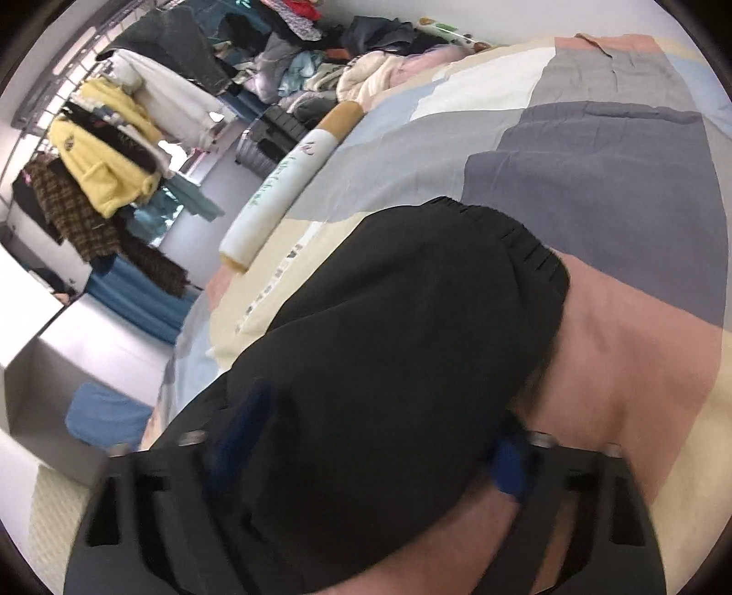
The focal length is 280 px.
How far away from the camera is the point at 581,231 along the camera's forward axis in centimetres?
11.2

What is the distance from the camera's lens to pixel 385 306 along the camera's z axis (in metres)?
0.126

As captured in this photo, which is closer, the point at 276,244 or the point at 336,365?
the point at 336,365

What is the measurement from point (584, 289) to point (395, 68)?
4.391 ft

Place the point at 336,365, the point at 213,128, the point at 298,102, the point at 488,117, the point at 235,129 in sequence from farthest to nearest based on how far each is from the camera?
the point at 235,129 → the point at 298,102 → the point at 213,128 → the point at 488,117 → the point at 336,365

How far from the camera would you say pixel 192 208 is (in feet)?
3.936

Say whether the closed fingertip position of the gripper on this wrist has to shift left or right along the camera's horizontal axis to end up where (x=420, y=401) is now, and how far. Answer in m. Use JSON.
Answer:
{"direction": "right", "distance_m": 0.022}

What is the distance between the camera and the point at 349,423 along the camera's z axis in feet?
0.365

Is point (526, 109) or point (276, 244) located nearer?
point (526, 109)

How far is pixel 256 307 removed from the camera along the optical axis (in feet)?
1.110

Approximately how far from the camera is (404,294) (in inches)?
4.93

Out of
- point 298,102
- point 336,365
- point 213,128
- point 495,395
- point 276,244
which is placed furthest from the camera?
point 298,102

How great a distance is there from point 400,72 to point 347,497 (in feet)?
4.512

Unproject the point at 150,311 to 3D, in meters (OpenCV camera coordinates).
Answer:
(-1.453, 0.045, 1.521)

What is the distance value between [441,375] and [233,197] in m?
2.014

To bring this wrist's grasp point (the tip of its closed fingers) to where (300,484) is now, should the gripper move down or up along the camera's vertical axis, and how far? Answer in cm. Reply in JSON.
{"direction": "down", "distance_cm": 4.2}

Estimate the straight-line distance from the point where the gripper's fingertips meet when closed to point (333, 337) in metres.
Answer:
0.026

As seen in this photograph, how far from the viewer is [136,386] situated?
3.492 ft

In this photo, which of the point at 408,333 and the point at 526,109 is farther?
the point at 526,109

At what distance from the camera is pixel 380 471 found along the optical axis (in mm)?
100

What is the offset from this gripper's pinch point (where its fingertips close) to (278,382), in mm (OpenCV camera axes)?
(-43, 2, 2)

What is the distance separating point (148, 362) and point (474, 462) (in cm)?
182.5

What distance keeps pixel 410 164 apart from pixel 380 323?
8.08 inches

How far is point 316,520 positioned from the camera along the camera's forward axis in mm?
94

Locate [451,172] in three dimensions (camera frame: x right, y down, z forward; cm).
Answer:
(7.3, -11.0, 20.6)

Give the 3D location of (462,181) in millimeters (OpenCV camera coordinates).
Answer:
(77, -96, 193)

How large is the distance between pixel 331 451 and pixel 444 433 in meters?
0.048
